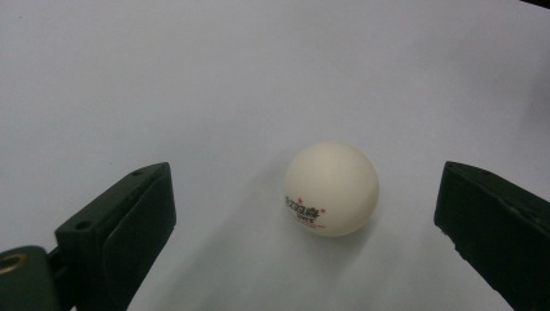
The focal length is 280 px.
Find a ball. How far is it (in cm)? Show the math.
Position in the image: (332, 189)
Edges: (331, 141), (331, 236)
Span in pixels = 236 − 141 = 95 px
Physical span ≈ 3.8 cm
Depth = focal length × physical span / span in pixels = 280 × 3.8 / 95 = 11.2 cm
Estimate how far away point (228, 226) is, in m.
0.129
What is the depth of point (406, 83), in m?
0.207
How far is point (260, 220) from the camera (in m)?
0.132
